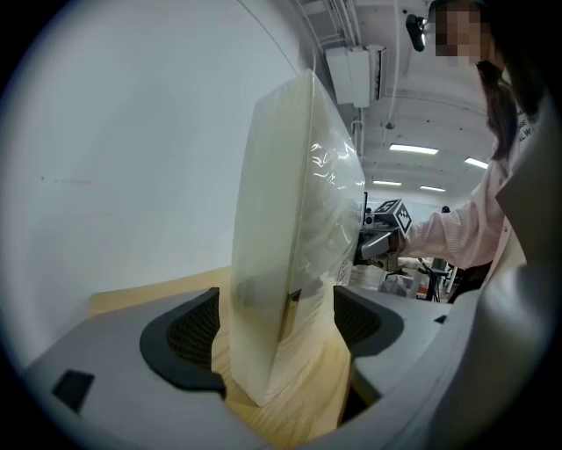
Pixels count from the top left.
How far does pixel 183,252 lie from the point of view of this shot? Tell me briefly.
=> Looks like 32.9cm.
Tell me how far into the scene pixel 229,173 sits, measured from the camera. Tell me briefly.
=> Maybe 44.0cm.
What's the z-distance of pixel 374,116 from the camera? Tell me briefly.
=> Around 241.0cm.
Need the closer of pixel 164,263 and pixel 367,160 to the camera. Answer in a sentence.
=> Pixel 164,263 is nearer.
